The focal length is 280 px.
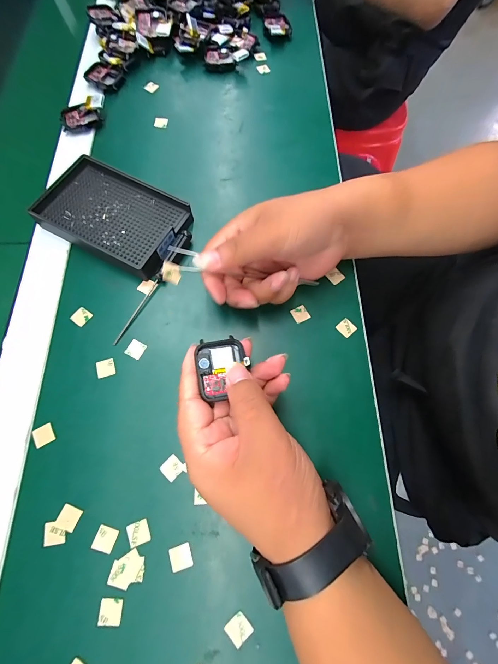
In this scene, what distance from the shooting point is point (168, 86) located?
38.5 cm

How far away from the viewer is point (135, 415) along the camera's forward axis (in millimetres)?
248

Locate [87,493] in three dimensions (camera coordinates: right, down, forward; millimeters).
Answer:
(-129, 128, 225)

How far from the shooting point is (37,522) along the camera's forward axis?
21.7 cm

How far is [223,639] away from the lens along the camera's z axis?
0.20 metres

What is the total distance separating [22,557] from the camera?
0.21m

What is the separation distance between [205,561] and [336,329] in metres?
0.22

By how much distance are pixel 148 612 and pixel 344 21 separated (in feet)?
3.29

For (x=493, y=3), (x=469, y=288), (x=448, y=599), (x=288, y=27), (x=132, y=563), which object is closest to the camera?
(x=132, y=563)

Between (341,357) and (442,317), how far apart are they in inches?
7.50

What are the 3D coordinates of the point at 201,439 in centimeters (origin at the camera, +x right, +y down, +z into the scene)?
(-3.0, 6.8, 17.9)

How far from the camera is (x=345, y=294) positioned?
0.29m

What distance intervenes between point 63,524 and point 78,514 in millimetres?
12

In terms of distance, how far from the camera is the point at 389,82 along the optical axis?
650 mm

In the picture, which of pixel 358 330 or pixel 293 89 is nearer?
pixel 358 330

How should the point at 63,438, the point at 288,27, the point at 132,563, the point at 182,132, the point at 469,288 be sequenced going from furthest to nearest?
the point at 288,27
the point at 182,132
the point at 469,288
the point at 63,438
the point at 132,563

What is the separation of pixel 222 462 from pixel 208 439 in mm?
17

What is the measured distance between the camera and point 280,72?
0.39 m

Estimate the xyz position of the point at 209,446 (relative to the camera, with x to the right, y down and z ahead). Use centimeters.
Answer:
(-2.4, 7.2, 17.8)

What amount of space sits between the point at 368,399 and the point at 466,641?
41.06 inches

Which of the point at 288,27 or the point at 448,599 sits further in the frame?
the point at 448,599

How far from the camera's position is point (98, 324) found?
270mm
